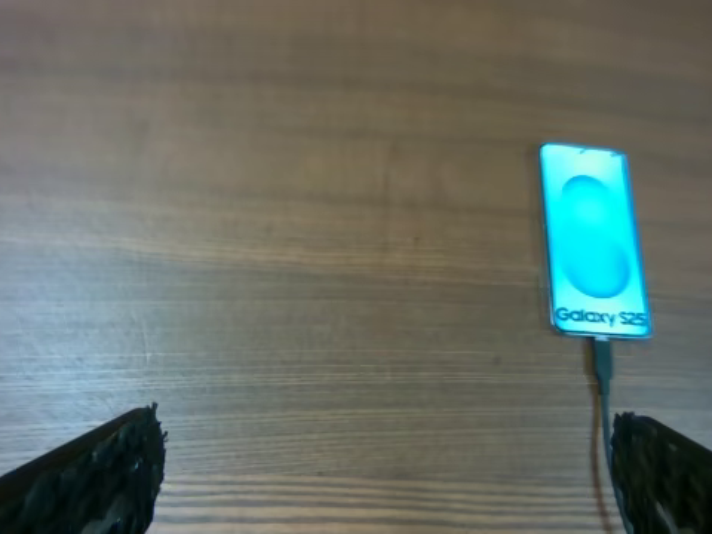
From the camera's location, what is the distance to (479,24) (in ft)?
1.31

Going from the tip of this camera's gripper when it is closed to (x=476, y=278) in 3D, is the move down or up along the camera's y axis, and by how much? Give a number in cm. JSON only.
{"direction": "up", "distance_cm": 2.7}

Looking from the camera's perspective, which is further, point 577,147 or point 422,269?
point 577,147

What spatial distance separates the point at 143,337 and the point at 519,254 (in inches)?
9.62

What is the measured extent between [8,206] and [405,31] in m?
0.31

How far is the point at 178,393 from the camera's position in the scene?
0.28 metres

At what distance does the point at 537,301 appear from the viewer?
0.32 metres

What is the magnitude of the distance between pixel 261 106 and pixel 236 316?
155 mm

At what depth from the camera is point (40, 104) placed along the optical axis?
336mm

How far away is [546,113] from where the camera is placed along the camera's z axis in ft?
1.22

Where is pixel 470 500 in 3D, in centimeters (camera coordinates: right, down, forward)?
(6.6, 13.4, 26.9)

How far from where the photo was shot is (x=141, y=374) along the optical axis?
0.919 feet

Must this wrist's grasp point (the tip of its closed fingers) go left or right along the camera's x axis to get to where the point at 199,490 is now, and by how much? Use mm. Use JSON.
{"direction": "left", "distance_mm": 90}

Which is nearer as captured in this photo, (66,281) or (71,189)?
(66,281)

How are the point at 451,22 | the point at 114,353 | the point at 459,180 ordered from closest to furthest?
1. the point at 114,353
2. the point at 459,180
3. the point at 451,22

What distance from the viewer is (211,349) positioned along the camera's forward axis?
0.29m

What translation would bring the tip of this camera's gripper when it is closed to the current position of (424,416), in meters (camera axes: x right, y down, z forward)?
(0.034, 0.055, 0.189)

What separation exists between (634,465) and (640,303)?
0.869 feet

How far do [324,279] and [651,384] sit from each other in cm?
22.7

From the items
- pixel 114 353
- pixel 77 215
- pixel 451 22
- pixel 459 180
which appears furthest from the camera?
pixel 451 22

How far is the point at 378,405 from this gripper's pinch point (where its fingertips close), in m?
0.20

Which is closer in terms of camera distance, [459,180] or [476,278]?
[476,278]

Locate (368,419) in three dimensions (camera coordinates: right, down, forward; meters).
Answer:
(0.008, 0.089, 0.281)

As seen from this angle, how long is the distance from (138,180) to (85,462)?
0.28m

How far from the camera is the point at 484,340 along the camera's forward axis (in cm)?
30.3

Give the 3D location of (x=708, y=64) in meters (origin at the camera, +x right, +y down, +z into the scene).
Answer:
(0.323, -0.186, 0.411)

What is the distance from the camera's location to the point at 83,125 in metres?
0.33
